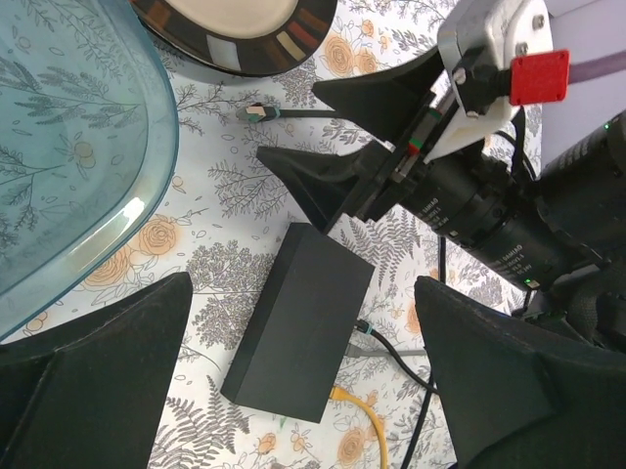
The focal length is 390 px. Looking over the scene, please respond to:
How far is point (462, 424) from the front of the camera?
4.14 inches

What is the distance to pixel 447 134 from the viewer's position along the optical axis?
7.84 inches

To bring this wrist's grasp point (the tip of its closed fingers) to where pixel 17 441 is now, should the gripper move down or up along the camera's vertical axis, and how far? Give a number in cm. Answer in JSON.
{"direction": "down", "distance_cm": 1.6}

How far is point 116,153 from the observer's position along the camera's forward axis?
0.856ft

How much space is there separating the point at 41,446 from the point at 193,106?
26.6 cm

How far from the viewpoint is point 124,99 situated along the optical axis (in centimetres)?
26.2

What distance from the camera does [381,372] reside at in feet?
1.450

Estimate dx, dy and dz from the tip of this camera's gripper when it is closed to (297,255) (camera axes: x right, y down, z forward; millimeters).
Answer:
(-5, -3, 178)

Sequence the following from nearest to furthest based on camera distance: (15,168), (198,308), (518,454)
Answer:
(518,454) < (15,168) < (198,308)

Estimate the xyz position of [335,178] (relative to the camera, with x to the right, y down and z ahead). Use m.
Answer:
(0.017, -0.035, 0.223)

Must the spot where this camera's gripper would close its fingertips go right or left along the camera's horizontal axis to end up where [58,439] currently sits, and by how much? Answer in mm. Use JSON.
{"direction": "left", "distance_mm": 46}

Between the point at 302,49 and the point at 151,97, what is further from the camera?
the point at 302,49

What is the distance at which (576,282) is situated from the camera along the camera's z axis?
22.2 cm

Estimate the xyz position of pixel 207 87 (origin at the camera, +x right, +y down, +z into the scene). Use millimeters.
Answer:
(-76, -118, 299)

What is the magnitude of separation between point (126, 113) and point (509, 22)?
9.21 inches

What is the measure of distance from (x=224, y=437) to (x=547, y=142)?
74.7cm

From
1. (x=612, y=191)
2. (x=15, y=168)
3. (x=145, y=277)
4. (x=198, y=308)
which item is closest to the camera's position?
(x=612, y=191)

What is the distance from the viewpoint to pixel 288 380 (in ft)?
1.072

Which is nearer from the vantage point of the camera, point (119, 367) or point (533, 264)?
point (119, 367)

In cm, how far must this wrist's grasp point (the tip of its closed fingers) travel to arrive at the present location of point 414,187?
9.9

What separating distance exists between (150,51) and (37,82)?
0.092 metres

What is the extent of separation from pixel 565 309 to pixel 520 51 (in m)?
0.149

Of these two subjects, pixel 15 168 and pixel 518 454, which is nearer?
pixel 518 454

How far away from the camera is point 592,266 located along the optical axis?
0.715ft

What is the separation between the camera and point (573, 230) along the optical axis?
0.197 meters

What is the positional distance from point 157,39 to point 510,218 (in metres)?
0.267

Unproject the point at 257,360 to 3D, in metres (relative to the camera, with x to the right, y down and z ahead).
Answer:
(-0.038, 0.098, 0.308)
